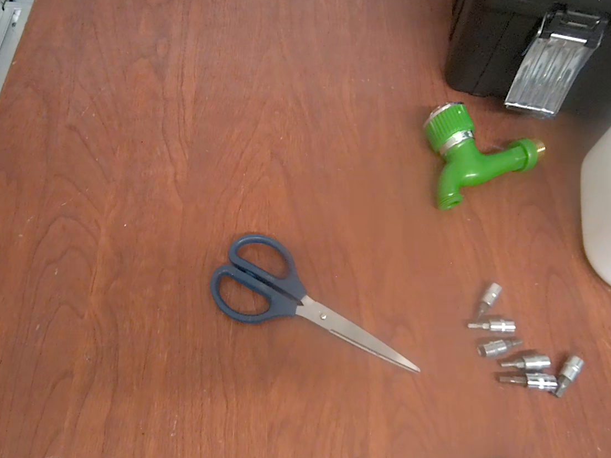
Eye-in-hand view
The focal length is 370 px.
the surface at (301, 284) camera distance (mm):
286
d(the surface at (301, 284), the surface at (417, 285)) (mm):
93
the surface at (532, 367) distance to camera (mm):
267
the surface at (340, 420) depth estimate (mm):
251
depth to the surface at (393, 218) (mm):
323
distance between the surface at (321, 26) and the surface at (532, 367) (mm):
373
